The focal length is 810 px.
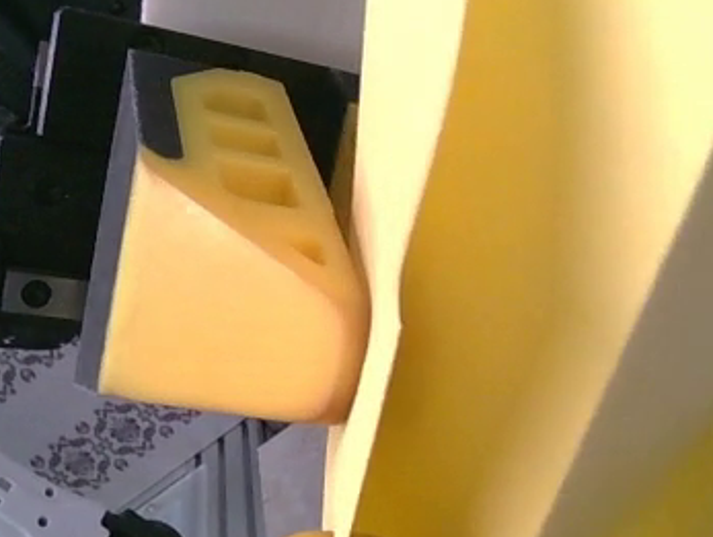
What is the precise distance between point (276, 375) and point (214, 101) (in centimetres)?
5.2

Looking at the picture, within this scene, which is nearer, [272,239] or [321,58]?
[272,239]

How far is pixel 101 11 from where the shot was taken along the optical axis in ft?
0.693

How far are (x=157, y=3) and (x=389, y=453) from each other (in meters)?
0.102

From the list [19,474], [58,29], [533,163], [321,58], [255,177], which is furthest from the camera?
[19,474]

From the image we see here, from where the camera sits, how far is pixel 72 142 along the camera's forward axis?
151 millimetres

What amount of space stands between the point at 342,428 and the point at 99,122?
0.085m

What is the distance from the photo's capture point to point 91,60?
0.476ft

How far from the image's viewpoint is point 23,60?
8.38 inches

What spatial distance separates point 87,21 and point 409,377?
9.3 centimetres

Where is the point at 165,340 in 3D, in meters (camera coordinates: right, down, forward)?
(-0.024, 0.009, 0.100)

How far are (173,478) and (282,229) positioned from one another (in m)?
0.758

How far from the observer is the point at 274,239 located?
0.096 metres

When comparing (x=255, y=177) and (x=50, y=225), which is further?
(x=50, y=225)

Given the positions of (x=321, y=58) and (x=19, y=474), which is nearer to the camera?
(x=321, y=58)

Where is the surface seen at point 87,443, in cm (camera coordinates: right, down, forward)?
(-26.8, 17.4, 79.3)

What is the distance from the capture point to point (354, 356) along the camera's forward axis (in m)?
0.092

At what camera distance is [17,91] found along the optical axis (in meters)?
0.222

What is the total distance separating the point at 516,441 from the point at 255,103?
6.9 cm

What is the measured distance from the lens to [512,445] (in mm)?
92

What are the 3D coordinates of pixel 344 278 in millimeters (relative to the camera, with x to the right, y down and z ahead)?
(-2, 1, 95)

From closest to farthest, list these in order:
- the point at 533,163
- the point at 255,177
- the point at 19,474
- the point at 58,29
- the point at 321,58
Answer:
the point at 533,163 < the point at 255,177 < the point at 58,29 < the point at 321,58 < the point at 19,474

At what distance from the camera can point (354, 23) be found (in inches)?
6.33
